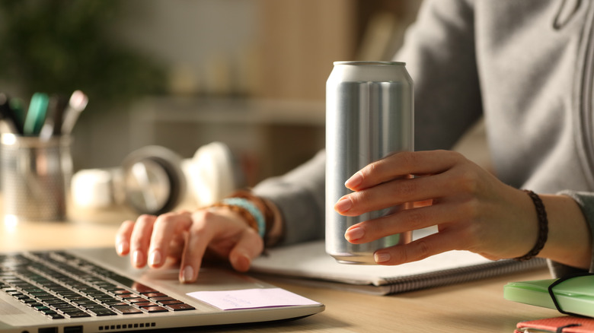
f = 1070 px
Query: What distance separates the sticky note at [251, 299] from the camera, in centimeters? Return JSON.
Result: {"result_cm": 80.2}
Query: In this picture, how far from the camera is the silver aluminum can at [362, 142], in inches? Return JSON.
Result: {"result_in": 29.4}
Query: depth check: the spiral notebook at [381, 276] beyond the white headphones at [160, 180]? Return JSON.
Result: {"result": false}
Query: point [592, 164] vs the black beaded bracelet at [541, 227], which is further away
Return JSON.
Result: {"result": "point [592, 164]"}
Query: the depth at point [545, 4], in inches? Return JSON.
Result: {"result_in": 45.4}
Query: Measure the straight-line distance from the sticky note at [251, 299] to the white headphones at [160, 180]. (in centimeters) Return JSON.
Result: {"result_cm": 59.6}
